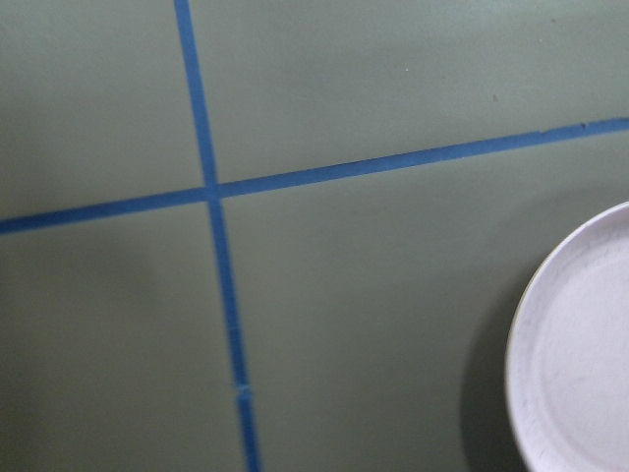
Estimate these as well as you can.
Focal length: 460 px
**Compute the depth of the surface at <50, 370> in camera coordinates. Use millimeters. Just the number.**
301

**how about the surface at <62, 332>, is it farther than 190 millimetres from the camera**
yes

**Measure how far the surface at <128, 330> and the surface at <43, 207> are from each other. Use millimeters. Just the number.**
100

